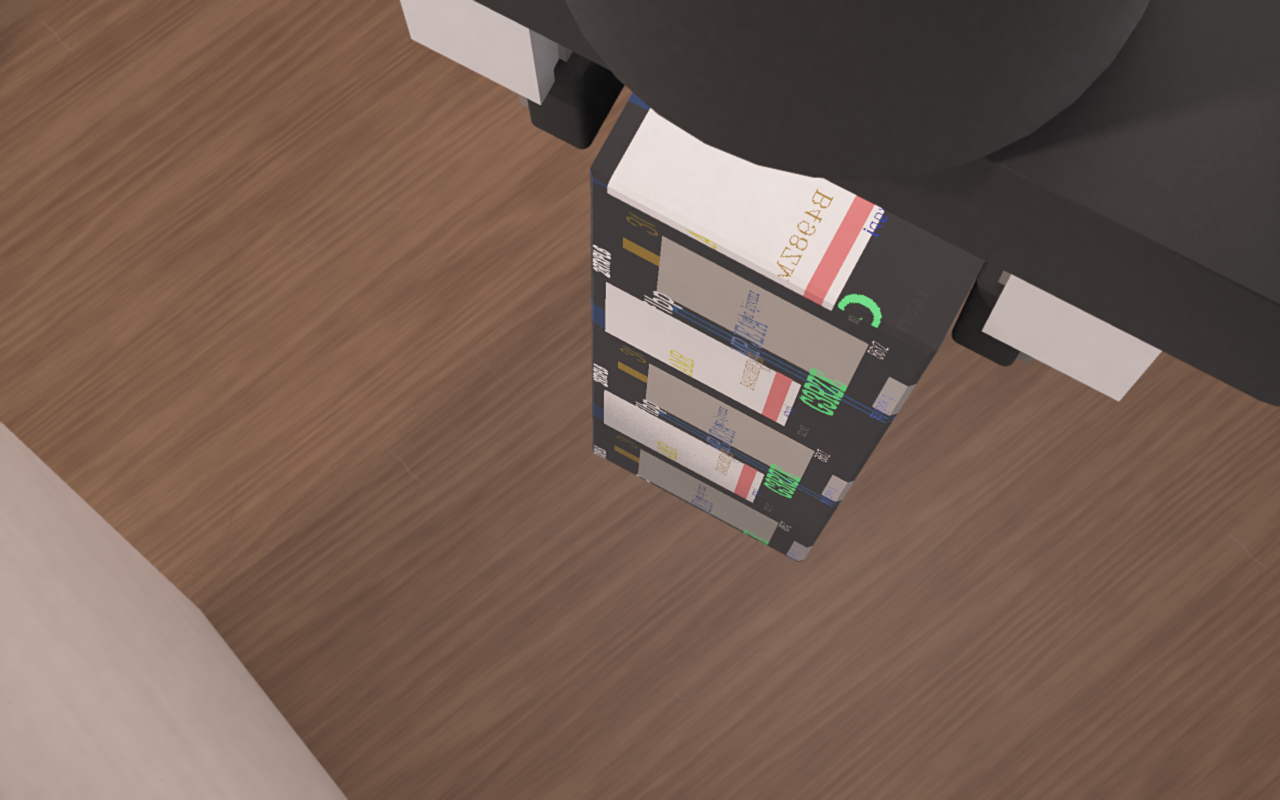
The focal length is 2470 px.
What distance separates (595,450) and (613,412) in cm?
4.9

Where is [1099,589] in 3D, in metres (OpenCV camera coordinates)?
(0.292, 0.120, 1.568)

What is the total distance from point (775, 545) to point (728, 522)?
0.01 meters

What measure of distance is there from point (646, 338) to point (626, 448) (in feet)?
0.32

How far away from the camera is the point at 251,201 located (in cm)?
163.2

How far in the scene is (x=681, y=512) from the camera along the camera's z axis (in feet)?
5.18

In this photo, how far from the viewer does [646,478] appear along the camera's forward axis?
0.48m

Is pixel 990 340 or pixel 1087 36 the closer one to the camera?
pixel 1087 36

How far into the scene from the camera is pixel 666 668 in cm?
155.5

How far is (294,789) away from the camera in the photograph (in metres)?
1.10

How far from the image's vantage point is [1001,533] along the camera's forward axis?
1.58 metres

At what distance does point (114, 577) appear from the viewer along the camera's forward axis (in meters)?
1.02

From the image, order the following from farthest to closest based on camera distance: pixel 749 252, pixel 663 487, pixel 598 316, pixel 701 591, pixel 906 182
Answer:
pixel 701 591 → pixel 663 487 → pixel 598 316 → pixel 749 252 → pixel 906 182

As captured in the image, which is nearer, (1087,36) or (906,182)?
(1087,36)

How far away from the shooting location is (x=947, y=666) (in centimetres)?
155.6

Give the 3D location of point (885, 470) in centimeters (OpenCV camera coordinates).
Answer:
(15.8, 4.5, 158.7)

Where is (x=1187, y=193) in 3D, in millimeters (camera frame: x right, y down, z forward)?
(51, -19, 228)

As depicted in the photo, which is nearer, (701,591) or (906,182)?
(906,182)

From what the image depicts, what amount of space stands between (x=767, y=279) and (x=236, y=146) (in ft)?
4.54

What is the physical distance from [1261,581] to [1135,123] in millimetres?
1392

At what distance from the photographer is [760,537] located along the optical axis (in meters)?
0.47

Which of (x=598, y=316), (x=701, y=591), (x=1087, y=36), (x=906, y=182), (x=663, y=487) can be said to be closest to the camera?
(x=1087, y=36)
